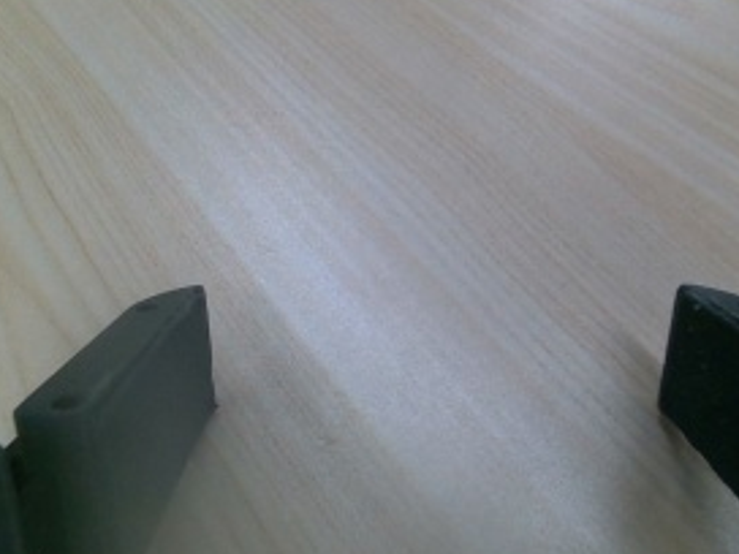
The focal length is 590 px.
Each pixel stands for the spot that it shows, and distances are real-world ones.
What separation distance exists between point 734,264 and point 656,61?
0.058 meters

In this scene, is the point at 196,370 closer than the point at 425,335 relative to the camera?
Yes

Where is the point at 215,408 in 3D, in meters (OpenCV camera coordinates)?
(-0.027, 0.023, 0.104)

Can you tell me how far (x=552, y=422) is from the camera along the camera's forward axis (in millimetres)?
101

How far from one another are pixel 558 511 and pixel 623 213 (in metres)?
0.063

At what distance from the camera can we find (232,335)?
0.111 metres

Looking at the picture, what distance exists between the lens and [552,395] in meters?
0.103

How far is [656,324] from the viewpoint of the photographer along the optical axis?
4.31 inches

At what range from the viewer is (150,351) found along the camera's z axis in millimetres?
72

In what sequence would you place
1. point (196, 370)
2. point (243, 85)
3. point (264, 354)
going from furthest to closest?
point (243, 85)
point (264, 354)
point (196, 370)

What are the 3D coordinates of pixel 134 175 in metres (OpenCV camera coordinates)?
(-0.051, -0.022, 0.131)

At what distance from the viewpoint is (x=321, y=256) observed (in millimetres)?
119

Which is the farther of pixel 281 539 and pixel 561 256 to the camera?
pixel 561 256

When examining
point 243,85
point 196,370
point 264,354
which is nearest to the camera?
point 196,370

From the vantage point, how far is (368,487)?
97mm

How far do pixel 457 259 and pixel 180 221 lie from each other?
0.058m

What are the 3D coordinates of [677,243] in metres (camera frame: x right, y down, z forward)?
(0.063, -0.007, 0.118)

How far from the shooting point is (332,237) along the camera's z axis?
4.77 inches

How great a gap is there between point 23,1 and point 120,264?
95mm

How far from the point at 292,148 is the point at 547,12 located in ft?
0.257

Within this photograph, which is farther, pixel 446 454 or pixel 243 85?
pixel 243 85

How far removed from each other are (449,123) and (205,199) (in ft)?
0.188

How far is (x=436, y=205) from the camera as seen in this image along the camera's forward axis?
0.409 ft
